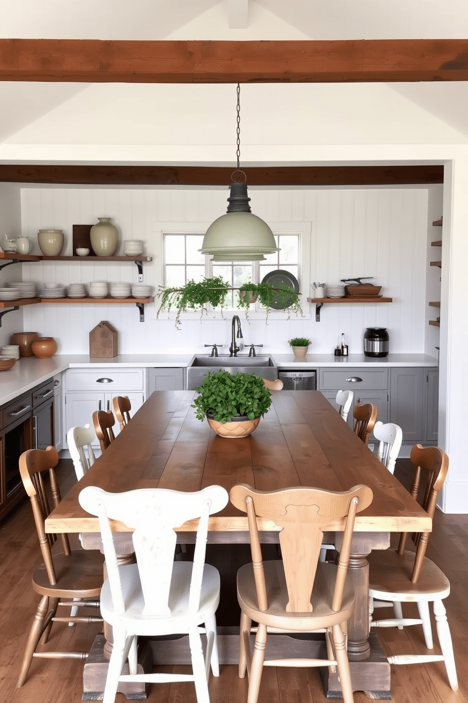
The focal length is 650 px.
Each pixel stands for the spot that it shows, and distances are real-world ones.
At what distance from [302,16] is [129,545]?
3741 mm

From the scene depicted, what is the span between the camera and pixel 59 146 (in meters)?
4.51

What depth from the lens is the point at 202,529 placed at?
2100 millimetres

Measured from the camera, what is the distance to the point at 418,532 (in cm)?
249

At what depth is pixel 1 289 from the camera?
5262 millimetres

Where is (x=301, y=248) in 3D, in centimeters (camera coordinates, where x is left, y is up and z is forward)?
(-64, 98, 623)

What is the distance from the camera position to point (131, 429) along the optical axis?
131 inches

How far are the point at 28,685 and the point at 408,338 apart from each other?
4726 mm

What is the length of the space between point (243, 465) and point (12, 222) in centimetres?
413

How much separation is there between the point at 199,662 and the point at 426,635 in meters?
1.12

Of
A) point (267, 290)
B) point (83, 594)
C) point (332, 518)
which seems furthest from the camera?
point (267, 290)

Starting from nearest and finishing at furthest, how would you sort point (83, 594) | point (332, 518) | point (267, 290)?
point (332, 518) → point (83, 594) → point (267, 290)

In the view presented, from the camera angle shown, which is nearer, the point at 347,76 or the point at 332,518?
the point at 332,518

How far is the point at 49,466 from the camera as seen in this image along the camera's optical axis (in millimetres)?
2682

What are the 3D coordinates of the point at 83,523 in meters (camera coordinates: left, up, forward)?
(0.50, -0.57, 2.17)

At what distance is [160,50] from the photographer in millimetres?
2943

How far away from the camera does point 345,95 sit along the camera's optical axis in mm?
4547

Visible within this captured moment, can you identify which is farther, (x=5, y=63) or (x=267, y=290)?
(x=267, y=290)

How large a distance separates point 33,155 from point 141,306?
1994 mm

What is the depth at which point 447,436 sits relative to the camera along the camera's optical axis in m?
4.66

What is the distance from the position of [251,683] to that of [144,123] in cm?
365

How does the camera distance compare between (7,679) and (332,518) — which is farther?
(7,679)

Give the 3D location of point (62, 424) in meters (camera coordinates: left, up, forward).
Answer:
(1.50, -0.63, 5.69)
